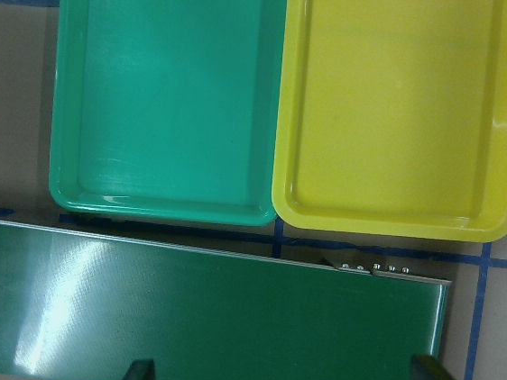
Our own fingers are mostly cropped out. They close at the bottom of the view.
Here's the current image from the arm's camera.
Input: How far the fingers are from the yellow tray located at [406, 94]? Measure in cm.
Output: 39.8 cm
Input: Where does the green tray located at [168, 85] sit, left or right, with respect to the gripper?
Output: left
Input: From the hand camera, give the green tray located at [168, 85]'s vertical offset from the gripper centerline. Measure in cm.
Output: 17.5 cm up
Input: Along the approach direction, how far is the green tray located at [168, 85] past the fingertips? Measure in cm.
Output: 32.3 cm
